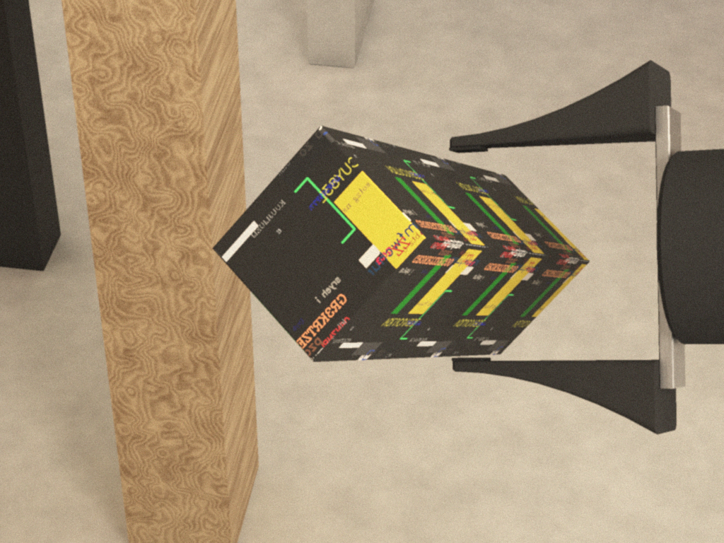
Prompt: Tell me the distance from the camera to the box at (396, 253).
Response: roughly 63 cm

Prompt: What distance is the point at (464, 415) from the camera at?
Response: roughly 221 cm

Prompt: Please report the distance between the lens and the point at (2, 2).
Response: roughly 214 cm

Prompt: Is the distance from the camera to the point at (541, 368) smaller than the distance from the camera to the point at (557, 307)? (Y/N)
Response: Y

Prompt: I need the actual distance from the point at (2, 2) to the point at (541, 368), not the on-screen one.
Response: roughly 157 cm

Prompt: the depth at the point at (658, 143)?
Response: roughly 70 cm

